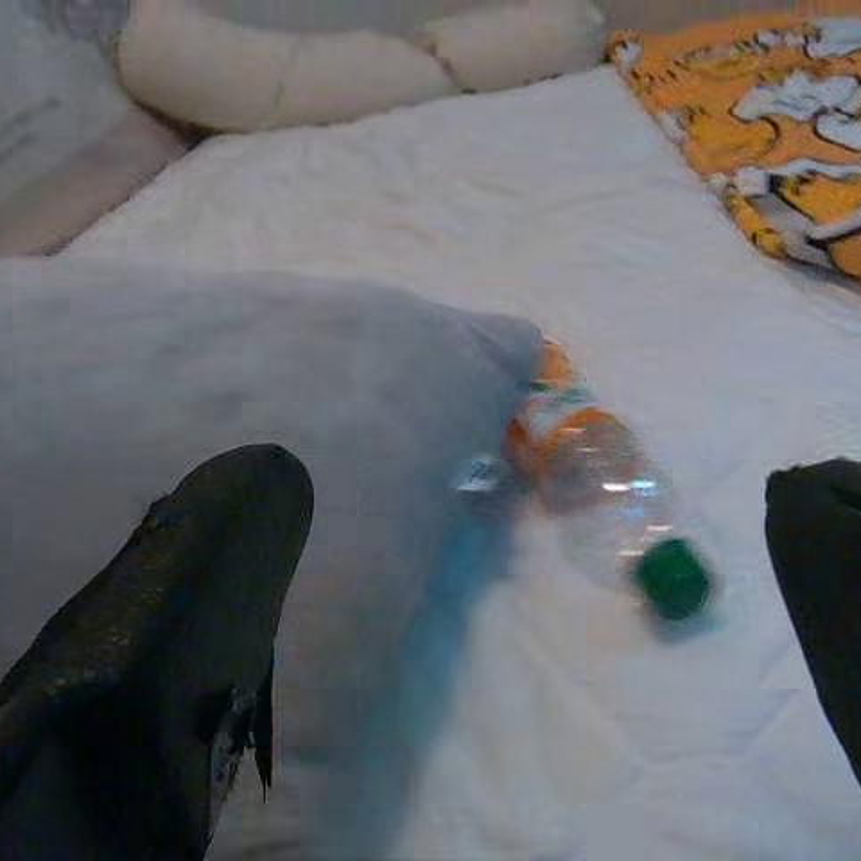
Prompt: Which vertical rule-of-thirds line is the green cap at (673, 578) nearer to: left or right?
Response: Right

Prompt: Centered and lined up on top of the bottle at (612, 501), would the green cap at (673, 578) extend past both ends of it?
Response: No

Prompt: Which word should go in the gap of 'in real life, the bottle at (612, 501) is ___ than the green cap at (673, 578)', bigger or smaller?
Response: Bigger

